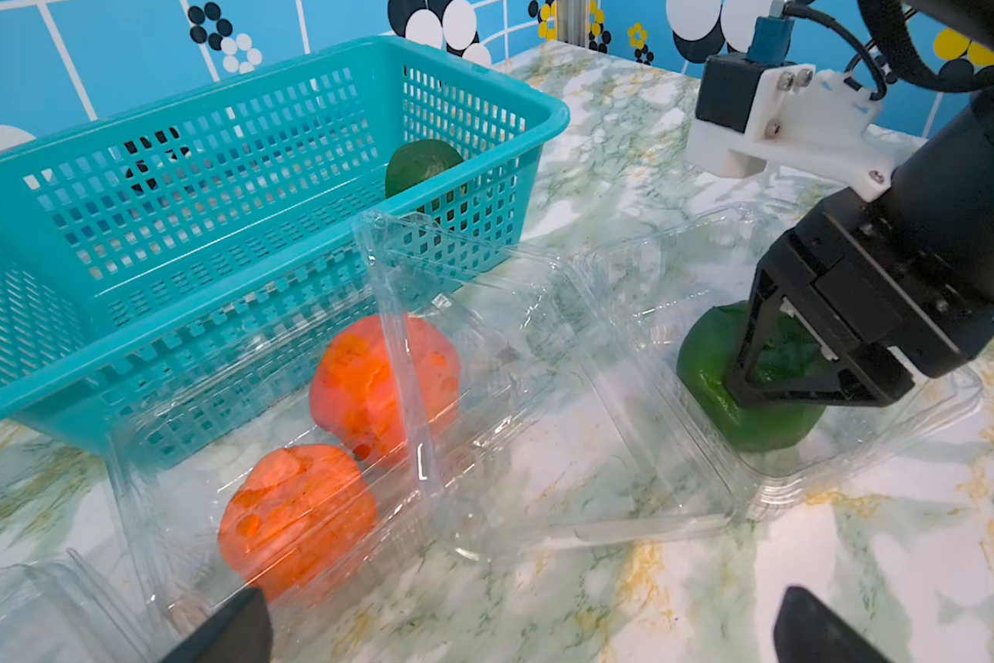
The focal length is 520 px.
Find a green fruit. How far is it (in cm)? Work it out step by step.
Pixel: (427, 156)
Edges: (385, 176), (450, 145)
Apparent size = √((450 − 385)² + (176 − 145)²) = 72 px
Actual size ≈ 5.3 cm
Distance from the camera = focal length × actual size ÷ apparent size = 520 × 5.3 ÷ 72 = 38.3 cm
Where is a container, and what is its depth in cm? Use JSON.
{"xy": [678, 271], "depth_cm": 38.9}
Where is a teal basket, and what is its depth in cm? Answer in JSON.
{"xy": [115, 256], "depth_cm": 40.3}
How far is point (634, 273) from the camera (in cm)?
39.1
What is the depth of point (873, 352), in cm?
19.3
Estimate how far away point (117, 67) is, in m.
0.461
